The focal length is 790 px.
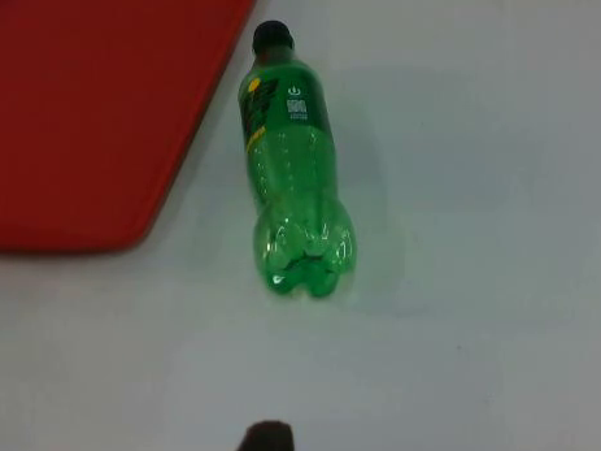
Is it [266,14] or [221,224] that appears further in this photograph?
[266,14]

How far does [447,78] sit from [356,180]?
0.134 metres

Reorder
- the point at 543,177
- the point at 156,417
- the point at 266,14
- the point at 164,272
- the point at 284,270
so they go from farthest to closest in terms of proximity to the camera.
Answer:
the point at 266,14, the point at 543,177, the point at 164,272, the point at 284,270, the point at 156,417

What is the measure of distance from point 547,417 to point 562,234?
13.8 centimetres

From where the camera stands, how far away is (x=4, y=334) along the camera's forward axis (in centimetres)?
47.7

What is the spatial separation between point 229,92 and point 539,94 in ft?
0.786

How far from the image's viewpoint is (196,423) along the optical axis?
0.431 m

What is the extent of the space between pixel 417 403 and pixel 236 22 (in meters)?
0.375

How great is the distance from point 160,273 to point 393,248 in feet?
0.493

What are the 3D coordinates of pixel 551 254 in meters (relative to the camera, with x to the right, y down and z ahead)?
(0.160, 0.018, 0.502)

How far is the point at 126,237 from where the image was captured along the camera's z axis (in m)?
0.515

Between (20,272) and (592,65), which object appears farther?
(592,65)

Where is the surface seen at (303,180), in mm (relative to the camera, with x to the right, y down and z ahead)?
(2, -28, 481)

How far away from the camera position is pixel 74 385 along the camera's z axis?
0.450 meters

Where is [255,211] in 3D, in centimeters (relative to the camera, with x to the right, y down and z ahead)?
(-3.1, -1.0, 53.7)

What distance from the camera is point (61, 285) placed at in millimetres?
500

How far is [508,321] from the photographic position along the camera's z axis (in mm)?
468

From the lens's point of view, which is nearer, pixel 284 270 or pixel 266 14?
pixel 284 270

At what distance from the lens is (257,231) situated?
481mm

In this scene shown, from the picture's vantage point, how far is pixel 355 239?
0.518m

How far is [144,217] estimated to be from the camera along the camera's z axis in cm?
52.5

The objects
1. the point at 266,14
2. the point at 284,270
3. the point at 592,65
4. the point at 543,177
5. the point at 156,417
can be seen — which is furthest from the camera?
the point at 266,14

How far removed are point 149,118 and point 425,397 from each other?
301mm
